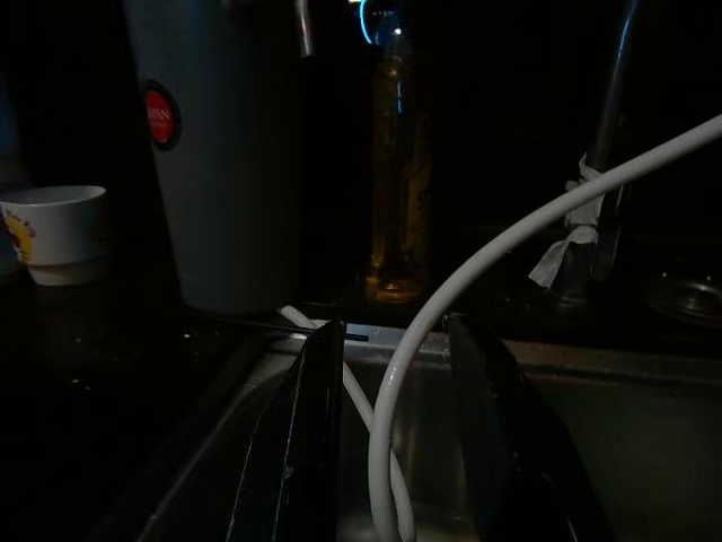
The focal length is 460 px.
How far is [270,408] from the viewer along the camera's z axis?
0.076 metres

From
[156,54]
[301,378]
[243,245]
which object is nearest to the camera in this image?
[301,378]

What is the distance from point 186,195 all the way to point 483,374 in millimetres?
307

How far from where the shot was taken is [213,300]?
376mm

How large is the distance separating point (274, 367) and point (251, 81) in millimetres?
216

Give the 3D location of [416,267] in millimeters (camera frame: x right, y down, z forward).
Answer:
(51, 3, 419)

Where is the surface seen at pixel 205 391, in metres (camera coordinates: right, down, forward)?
(-0.109, 0.089, 0.314)

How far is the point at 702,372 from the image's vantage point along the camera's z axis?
334 millimetres

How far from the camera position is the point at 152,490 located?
25.6 cm

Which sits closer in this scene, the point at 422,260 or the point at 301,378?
the point at 301,378

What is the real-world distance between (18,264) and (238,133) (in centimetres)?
29.3

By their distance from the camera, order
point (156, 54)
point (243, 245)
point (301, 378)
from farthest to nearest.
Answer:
1. point (243, 245)
2. point (156, 54)
3. point (301, 378)

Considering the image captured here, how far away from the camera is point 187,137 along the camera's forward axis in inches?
12.55

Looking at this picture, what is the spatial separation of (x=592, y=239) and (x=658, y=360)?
4.10 inches

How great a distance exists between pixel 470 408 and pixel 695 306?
1.302 feet

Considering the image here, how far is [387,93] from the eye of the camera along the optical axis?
0.361m

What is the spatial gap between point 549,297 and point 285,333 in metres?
0.236

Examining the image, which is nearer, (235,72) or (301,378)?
(301,378)

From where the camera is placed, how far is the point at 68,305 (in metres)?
0.400

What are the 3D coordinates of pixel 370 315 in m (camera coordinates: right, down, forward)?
(0.008, 0.045, 0.393)

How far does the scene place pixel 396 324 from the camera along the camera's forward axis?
0.382m

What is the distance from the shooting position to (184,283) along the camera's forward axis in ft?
1.262

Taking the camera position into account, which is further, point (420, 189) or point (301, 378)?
point (420, 189)
